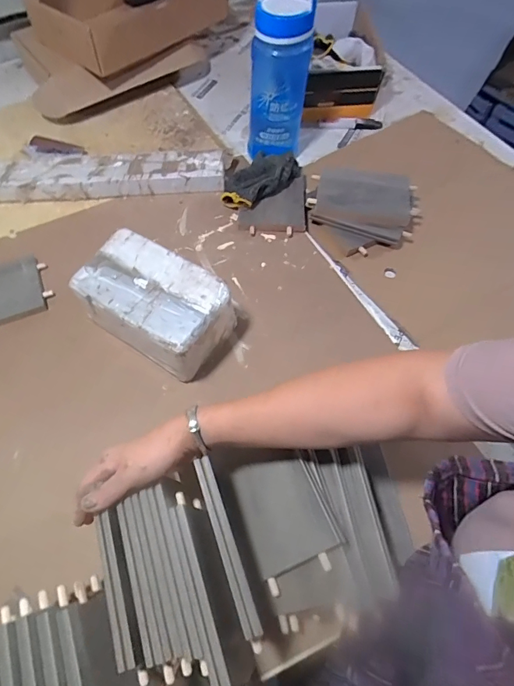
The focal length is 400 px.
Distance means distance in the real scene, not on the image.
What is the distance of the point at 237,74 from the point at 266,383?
2.821 feet

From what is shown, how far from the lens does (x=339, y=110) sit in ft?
2.98

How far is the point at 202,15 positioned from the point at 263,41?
0.61m

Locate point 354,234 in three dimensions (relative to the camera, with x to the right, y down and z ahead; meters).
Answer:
(0.161, -0.187, 0.715)

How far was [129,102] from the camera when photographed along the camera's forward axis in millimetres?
888

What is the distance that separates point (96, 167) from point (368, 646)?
802 mm

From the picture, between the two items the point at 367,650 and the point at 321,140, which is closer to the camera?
the point at 367,650

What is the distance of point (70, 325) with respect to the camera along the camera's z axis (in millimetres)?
577

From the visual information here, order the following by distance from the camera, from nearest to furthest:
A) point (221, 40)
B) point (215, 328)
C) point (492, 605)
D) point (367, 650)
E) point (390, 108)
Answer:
1. point (492, 605)
2. point (367, 650)
3. point (215, 328)
4. point (390, 108)
5. point (221, 40)

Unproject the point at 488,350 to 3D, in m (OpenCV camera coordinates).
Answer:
(0.157, 0.005, 0.298)

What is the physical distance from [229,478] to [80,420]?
9.27 inches

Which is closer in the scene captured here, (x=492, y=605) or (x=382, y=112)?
(x=492, y=605)

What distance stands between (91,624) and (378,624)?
0.25 m

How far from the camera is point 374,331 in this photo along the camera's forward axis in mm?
631

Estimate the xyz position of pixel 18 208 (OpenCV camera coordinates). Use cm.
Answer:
(-46.3, -25.9, 72.2)

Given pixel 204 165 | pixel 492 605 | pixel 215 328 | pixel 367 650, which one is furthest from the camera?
pixel 204 165

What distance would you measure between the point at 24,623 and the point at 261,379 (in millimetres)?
371

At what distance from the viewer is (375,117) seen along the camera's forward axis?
94.0 cm

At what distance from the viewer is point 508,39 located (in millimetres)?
1341

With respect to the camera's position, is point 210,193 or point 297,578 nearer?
point 297,578

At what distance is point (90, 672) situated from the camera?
12.90 inches

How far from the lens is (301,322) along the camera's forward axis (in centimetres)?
63.6

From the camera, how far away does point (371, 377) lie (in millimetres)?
357
